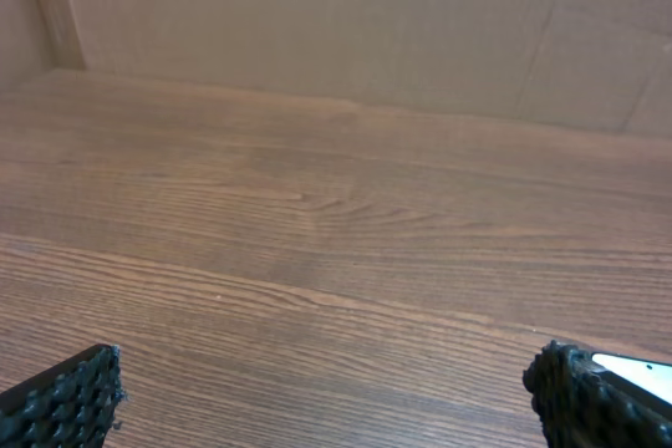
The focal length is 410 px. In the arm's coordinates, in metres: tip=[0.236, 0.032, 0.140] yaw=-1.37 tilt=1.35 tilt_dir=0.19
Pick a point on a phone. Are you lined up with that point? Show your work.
Phone: pixel (671, 387)
Going straight down, the gripper lands: below the image
Error right in the image ≈ 0.231 m
Error up in the image ≈ 0.078 m
Image right, in the arm's axes = (cos(yaw), sin(yaw)) = (cos(-1.37), sin(-1.37)) = (0.199, -0.980)
Image up, in the arm's axes = (-sin(yaw), cos(yaw)) = (0.980, 0.199)
Move = error right × image right + error up × image up = 0.231 × (0.199, -0.980) + 0.078 × (0.980, 0.199) = (0.122, -0.211) m
New position = tip + move = (0.236, 0.032) + (0.122, -0.211) = (0.358, -0.179) m
Length of the move = √(0.122² + (-0.211)²) = 0.244 m
Lined up (within 0.02 m)? 0.244 ≥ 0.02, so no
